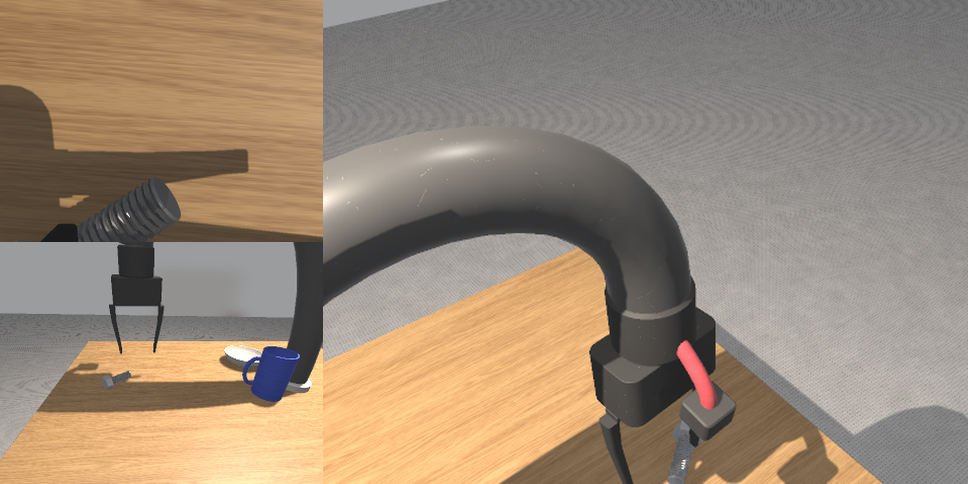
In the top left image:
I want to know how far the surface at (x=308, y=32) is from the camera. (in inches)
Approx. 8 in.

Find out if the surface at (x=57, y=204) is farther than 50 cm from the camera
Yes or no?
No.

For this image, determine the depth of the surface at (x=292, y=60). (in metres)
Approx. 0.20 m.

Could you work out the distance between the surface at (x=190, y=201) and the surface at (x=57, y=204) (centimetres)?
Approx. 6 cm.

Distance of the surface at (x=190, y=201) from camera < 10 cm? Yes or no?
No.

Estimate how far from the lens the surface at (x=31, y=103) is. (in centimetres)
Approx. 22 cm.

